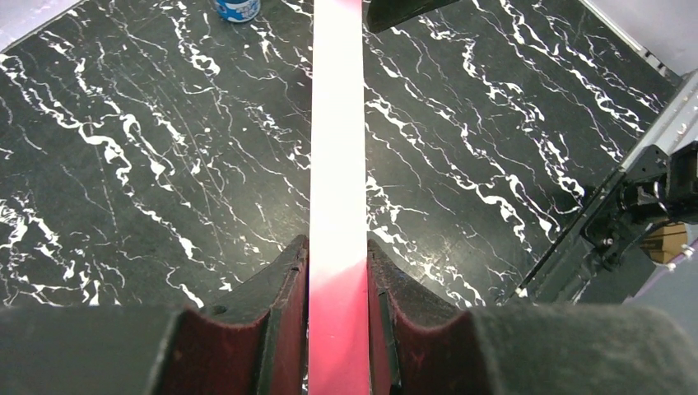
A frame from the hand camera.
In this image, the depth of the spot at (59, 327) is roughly 1.3 in.
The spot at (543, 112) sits 21.4 in from the camera.
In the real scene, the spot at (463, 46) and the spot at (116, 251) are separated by 22.2 in, point to point.
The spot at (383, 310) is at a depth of 2.9 in.
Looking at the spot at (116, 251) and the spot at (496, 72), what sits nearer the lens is the spot at (116, 251).
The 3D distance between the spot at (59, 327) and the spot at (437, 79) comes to 22.1 in.
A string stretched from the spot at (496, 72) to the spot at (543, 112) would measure 3.7 in.
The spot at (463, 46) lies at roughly 21.6 in from the camera.
